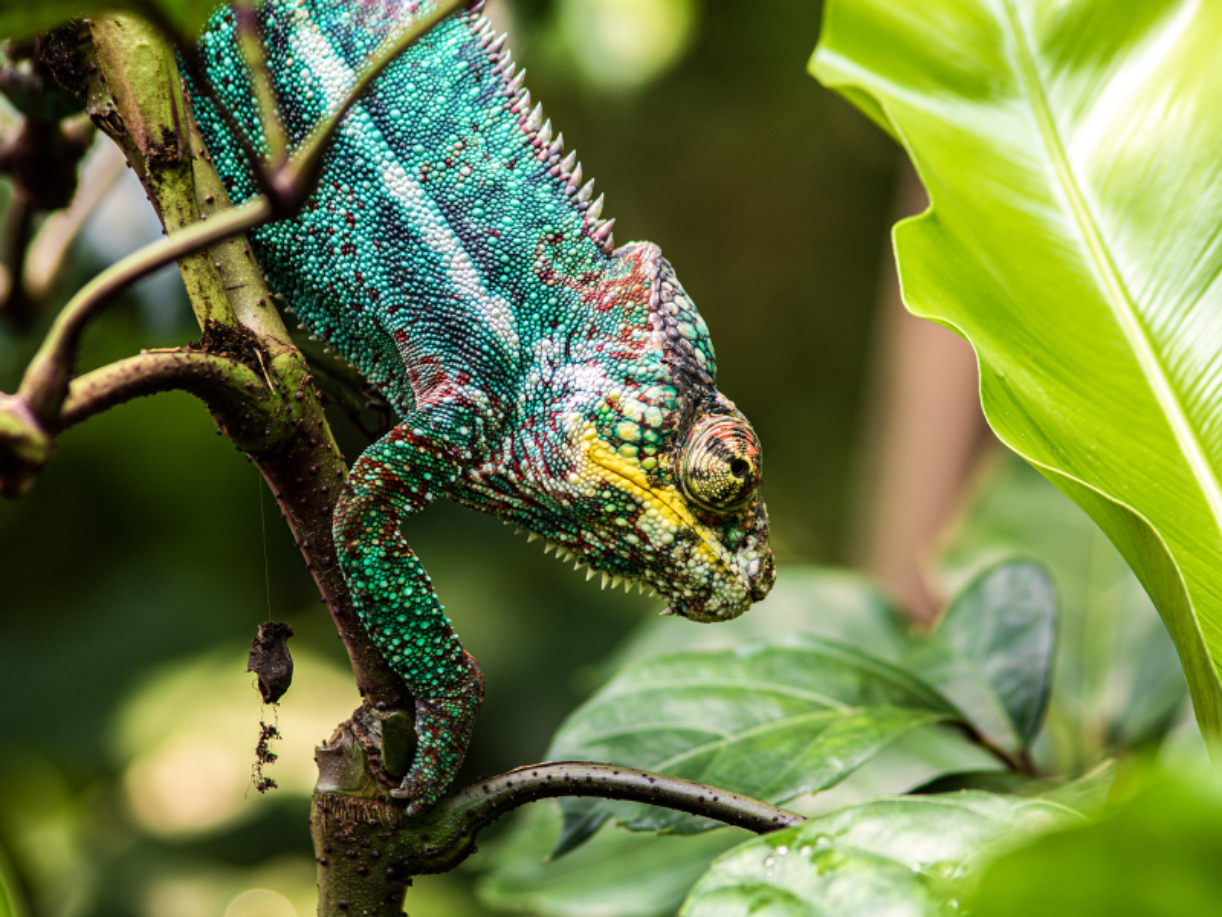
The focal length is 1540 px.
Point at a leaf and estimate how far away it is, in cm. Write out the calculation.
Location: (743, 723)
Endpoints: (550, 757), (932, 690)
Size in the image = sqrt((932 - 550)^2 + (757 - 690)^2) = 388 px
True size: about 6.5 cm
Distance from the camera = focal length * true size / size in the image = 1540 * 6.5 / 388 = 25.8 cm
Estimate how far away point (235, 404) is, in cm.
20.3
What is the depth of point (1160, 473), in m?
0.22
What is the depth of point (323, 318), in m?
0.27
